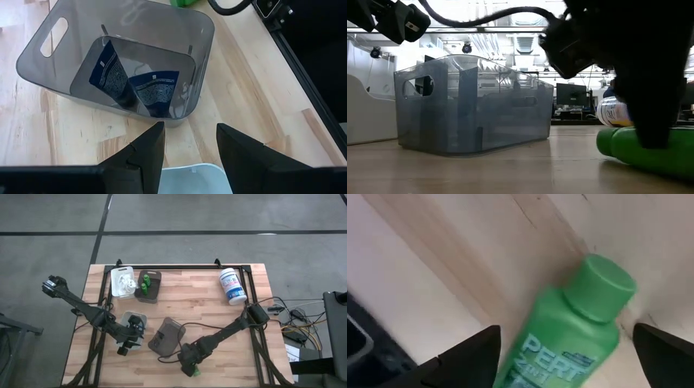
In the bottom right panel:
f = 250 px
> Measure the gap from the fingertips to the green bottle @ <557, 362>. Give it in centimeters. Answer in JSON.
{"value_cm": 2.3}
